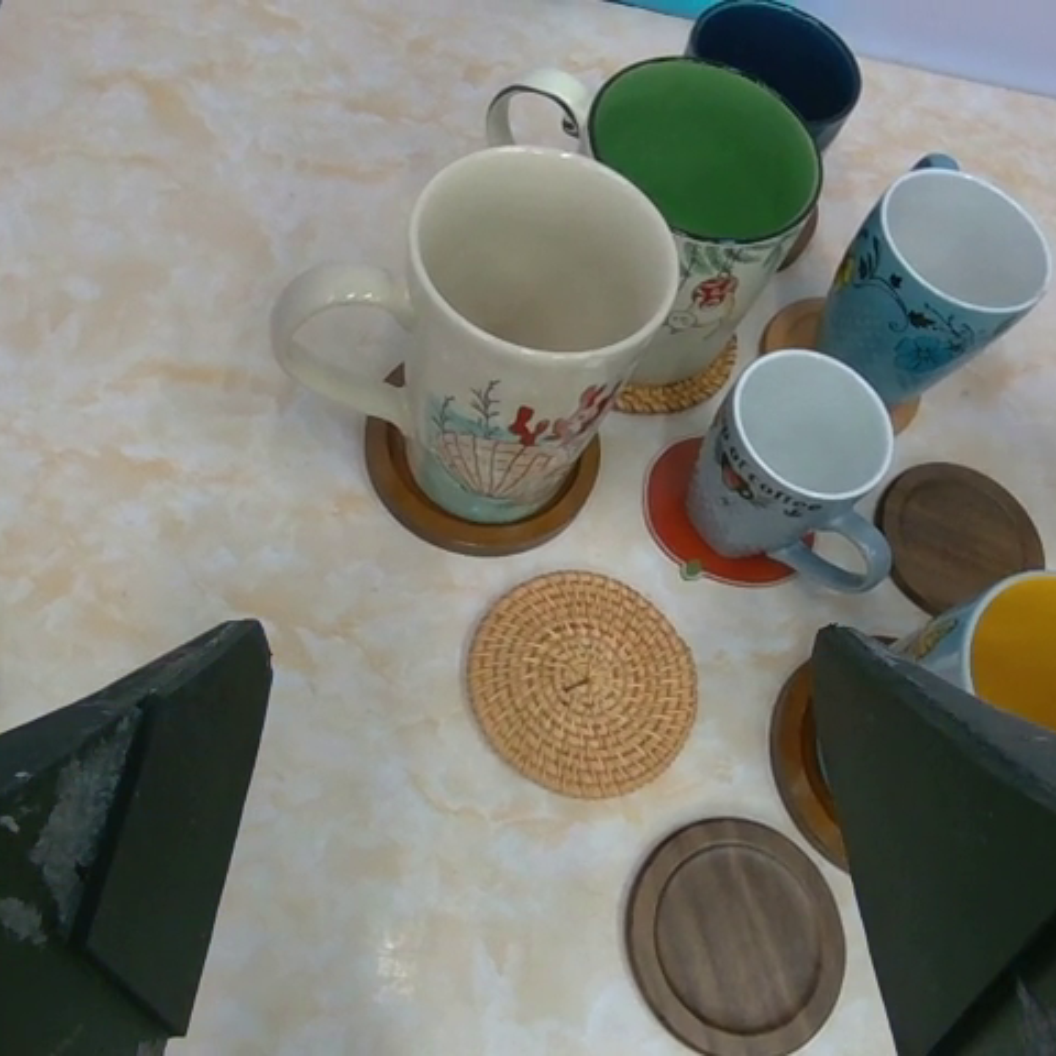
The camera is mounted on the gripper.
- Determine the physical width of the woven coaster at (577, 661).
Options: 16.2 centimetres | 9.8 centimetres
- 9.8 centimetres
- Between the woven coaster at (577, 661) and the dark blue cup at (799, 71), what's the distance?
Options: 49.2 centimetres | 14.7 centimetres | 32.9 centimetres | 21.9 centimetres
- 32.9 centimetres
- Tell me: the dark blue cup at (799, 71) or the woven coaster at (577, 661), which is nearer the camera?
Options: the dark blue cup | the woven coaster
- the woven coaster
